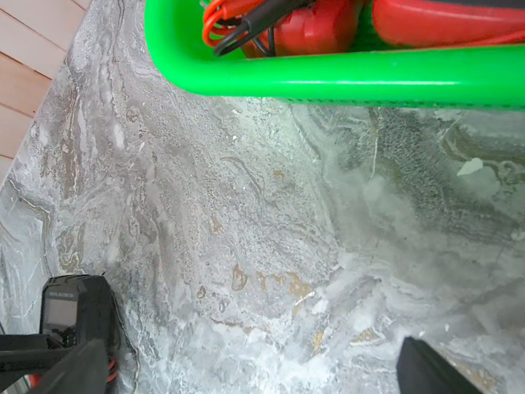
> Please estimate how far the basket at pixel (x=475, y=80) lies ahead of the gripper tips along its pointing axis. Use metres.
approximately 0.038 metres
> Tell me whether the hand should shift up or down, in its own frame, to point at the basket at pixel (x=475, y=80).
up
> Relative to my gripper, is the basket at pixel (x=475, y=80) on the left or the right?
right
